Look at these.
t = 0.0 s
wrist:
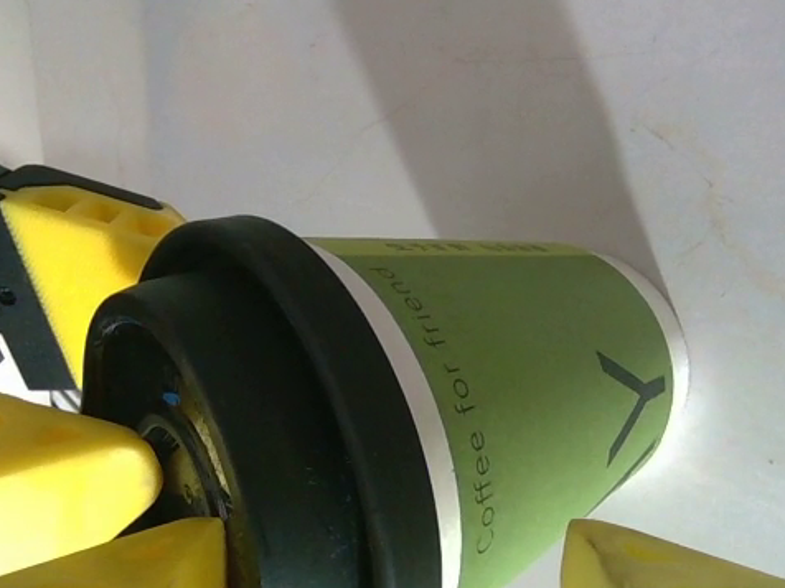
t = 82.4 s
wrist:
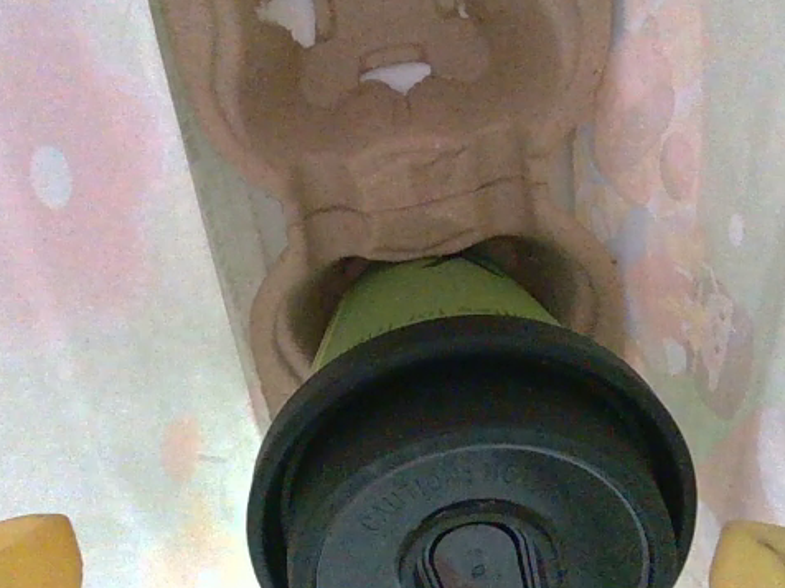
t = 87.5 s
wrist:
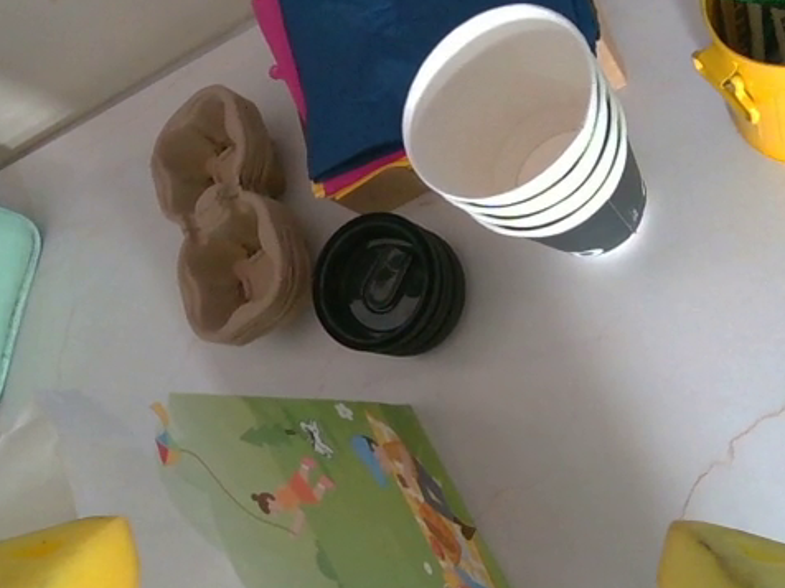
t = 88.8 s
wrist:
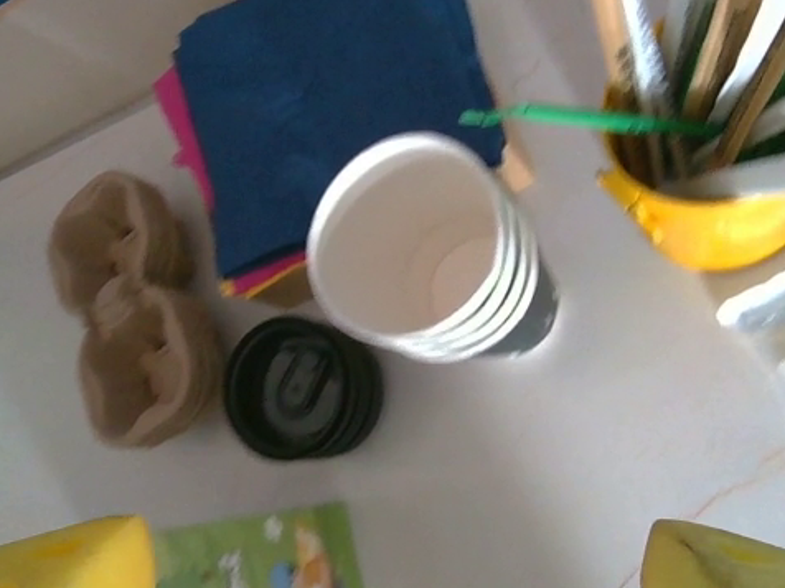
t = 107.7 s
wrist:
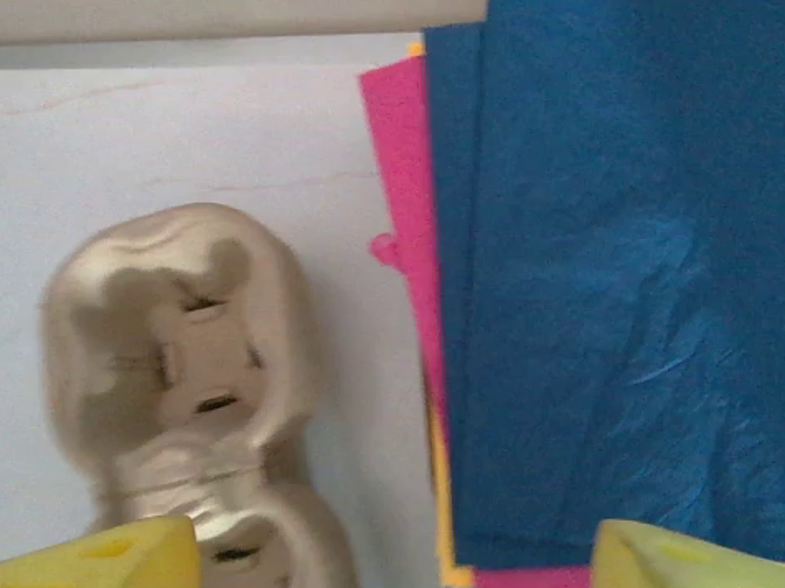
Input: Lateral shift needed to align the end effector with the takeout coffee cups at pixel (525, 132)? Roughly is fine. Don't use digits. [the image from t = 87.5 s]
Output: Seven centimetres to the right
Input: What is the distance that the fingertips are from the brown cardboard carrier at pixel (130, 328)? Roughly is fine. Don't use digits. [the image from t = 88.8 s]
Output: Forty-three centimetres
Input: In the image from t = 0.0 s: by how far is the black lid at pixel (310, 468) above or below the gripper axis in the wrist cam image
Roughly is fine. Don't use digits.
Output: Two centimetres up
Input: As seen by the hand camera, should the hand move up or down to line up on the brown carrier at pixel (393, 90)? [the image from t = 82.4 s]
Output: Up
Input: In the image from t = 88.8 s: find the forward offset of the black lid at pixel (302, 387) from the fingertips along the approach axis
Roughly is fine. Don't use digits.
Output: Twenty-seven centimetres
